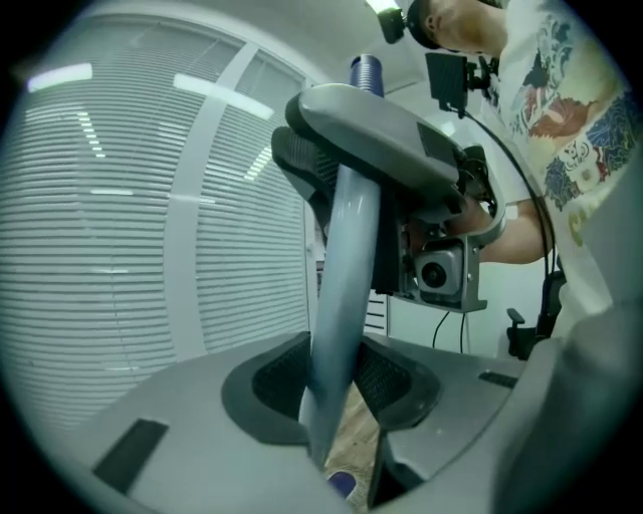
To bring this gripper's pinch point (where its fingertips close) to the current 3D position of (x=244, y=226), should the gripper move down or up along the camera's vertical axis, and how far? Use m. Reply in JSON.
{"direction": "up", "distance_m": 0.156}

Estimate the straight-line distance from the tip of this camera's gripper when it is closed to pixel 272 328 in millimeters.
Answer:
518

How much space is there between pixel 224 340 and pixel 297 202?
2.018ft

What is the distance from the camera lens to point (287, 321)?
1.903 feet

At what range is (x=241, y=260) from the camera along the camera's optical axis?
1.545 feet

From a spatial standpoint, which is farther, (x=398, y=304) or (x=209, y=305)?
(x=398, y=304)

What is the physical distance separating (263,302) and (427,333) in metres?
1.469

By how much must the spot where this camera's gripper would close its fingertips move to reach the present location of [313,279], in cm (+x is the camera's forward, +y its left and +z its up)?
(58.6, 6.1, -5.7)

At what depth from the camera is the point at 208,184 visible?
393 mm

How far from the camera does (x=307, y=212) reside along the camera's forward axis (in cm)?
70.0

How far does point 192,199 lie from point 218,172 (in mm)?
135

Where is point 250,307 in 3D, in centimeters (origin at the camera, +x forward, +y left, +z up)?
(47.9, 25.8, -17.9)

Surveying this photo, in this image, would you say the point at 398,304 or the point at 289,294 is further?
the point at 398,304

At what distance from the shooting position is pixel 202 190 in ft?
1.249

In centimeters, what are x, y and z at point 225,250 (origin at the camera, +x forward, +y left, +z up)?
(43.5, 31.9, 1.8)

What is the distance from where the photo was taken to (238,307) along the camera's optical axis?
449 mm

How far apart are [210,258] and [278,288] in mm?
267

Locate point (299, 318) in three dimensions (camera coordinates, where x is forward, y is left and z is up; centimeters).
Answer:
(62.3, 11.0, -27.2)

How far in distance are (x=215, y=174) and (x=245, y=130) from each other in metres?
0.258

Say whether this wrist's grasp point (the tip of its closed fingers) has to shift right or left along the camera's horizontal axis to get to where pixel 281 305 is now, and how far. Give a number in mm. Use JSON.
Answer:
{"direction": "left", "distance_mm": 179}

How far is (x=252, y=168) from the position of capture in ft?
1.666

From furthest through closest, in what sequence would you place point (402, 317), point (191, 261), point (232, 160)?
point (402, 317) > point (232, 160) > point (191, 261)

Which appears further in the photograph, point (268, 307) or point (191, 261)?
point (268, 307)

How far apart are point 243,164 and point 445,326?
181.5 cm

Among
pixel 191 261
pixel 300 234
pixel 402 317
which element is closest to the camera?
pixel 191 261

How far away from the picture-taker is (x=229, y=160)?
17.34 inches

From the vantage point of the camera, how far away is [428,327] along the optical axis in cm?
118.1
